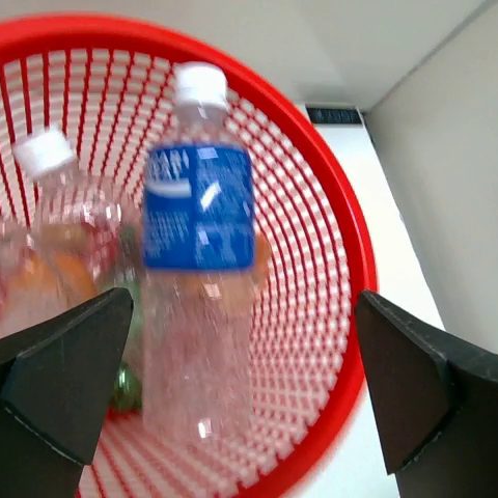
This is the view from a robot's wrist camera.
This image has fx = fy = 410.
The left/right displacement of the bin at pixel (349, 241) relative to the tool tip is 0.071m to the right.
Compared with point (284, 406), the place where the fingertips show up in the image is higher.
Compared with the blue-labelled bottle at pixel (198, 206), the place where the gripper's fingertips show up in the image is lower.
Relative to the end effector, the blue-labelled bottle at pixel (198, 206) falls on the left.
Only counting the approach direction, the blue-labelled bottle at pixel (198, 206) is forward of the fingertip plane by 0.072m.
